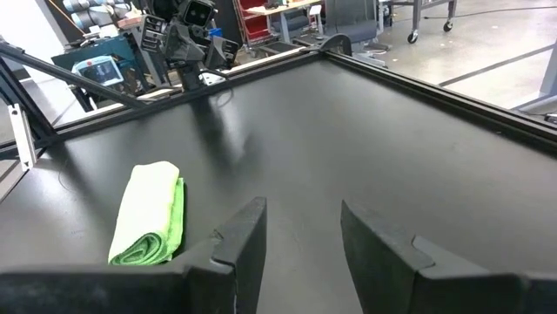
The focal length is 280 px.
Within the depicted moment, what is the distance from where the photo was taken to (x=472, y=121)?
40.2 cm

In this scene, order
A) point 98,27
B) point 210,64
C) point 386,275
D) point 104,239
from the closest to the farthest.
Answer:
point 386,275 → point 104,239 → point 210,64 → point 98,27

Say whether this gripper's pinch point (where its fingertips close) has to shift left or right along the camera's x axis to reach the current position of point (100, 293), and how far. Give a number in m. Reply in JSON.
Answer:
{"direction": "left", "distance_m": 0.033}

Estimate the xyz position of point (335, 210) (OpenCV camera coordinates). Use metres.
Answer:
(0.062, 0.058, 0.311)

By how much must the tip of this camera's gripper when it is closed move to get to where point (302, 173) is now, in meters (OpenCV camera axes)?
(0.020, 0.002, 0.274)

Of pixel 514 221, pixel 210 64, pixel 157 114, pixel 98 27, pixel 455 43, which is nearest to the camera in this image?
pixel 514 221

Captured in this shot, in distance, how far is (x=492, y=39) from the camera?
10.087ft

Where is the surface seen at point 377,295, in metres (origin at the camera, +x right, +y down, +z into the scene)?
(0.026, 0.037, 0.075)

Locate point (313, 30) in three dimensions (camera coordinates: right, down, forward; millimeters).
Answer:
(394, -1481, 3250)

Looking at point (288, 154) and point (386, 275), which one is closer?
point (386, 275)

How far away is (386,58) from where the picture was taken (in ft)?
10.774

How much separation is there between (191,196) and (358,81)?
0.439m

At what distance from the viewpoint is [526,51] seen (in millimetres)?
2605

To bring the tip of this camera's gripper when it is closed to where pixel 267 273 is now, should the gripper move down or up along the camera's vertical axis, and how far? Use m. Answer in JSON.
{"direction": "down", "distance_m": 0.089}

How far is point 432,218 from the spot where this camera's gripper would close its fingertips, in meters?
0.222

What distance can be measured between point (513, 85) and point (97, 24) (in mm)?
3450

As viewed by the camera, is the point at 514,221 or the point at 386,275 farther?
the point at 514,221

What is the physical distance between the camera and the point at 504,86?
2.199 meters

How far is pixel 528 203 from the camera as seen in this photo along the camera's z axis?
0.268 meters

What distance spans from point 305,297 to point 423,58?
3409 mm

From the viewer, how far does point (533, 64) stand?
2410 millimetres

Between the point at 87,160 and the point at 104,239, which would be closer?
the point at 104,239

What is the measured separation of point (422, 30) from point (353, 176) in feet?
14.761

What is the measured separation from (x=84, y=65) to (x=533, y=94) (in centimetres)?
341.9

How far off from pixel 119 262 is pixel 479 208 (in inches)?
14.49

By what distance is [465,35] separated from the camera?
3390 millimetres

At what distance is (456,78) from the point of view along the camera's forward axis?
241.2 centimetres
